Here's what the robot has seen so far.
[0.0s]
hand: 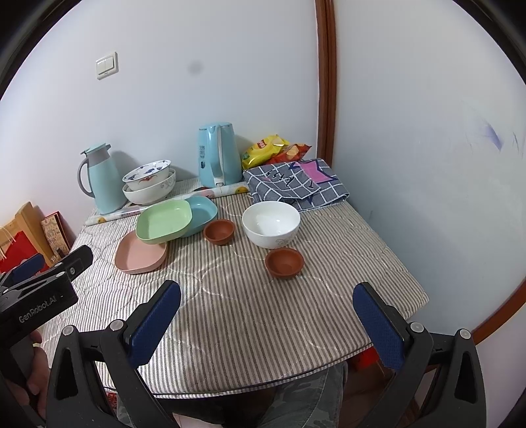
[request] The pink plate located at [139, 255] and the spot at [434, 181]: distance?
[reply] 736 mm.
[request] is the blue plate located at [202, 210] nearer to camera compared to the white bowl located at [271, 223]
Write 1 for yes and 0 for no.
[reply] 0
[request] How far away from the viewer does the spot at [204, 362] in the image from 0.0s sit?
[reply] 248 mm.
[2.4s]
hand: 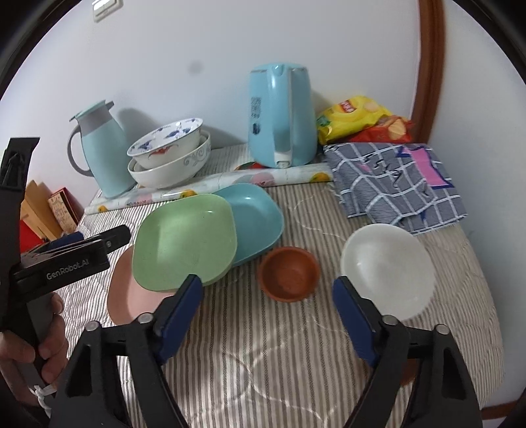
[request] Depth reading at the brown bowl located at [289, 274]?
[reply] 250 mm.
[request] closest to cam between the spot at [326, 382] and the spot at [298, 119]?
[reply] The spot at [326, 382].
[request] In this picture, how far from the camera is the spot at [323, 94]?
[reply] 417 mm.
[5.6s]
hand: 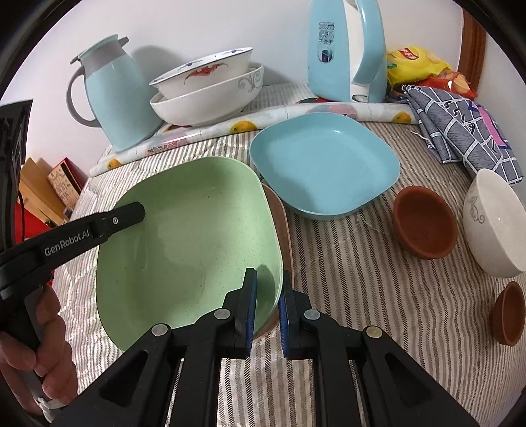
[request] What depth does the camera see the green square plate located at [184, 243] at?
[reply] 156 mm.
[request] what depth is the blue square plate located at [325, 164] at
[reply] 212 mm.
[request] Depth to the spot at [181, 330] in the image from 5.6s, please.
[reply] 68 mm.
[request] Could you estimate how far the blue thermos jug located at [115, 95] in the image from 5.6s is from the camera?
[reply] 223 mm.
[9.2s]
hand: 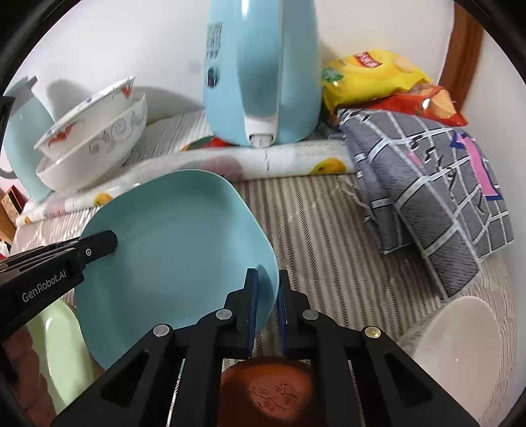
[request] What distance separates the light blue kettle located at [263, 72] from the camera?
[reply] 105 mm.
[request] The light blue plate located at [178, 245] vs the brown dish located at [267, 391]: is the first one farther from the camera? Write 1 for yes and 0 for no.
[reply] 1
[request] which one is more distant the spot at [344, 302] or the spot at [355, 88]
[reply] The spot at [355, 88].
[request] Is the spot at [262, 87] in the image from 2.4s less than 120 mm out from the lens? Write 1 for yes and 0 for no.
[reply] 0
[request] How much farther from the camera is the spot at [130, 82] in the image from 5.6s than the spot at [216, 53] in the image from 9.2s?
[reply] 93 mm.
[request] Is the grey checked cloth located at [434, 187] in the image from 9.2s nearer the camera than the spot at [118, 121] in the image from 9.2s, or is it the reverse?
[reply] The grey checked cloth located at [434, 187] in the image from 9.2s.
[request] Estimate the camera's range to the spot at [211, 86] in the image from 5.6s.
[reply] 203 mm.
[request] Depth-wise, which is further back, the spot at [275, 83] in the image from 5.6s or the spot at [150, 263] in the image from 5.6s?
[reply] The spot at [275, 83] in the image from 5.6s.
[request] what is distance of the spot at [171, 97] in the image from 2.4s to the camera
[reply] 385 mm.
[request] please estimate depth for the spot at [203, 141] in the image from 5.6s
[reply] 274 mm.
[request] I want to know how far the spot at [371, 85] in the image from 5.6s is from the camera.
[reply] 229 mm.
